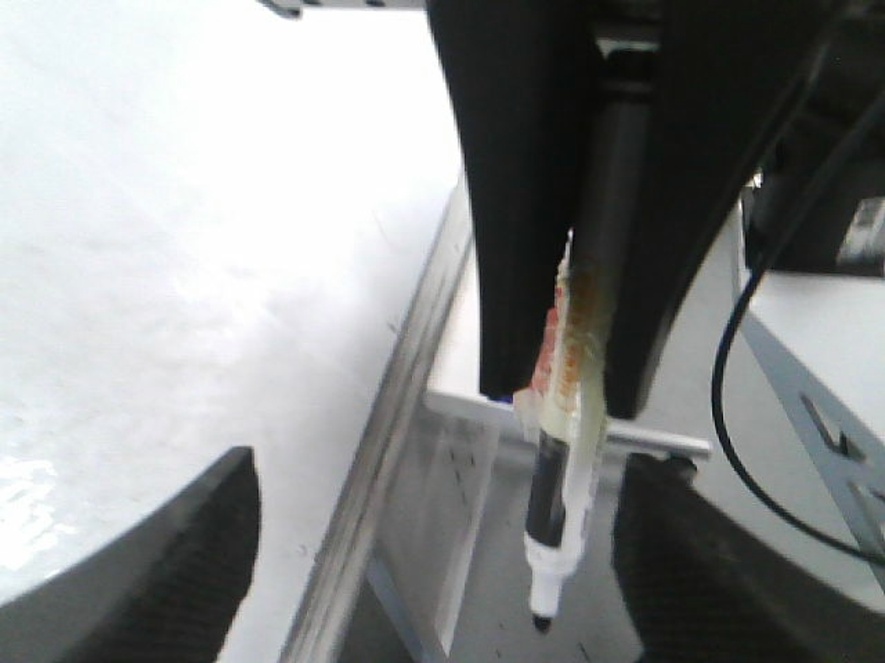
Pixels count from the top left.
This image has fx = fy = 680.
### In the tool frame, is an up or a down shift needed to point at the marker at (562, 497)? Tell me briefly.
Move down.

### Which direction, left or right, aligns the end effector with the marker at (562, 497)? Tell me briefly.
right

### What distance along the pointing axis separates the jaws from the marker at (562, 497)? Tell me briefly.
38 mm along the approach axis.

